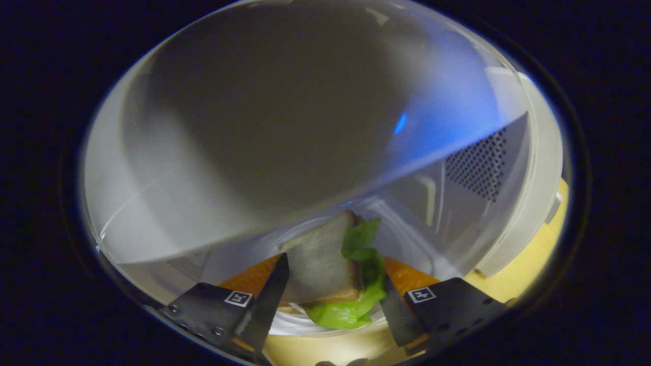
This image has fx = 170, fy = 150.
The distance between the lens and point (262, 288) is 6.8cm.
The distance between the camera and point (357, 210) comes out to 23.6cm.
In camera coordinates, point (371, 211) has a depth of 22.5cm.
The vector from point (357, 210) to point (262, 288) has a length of 18.9cm.
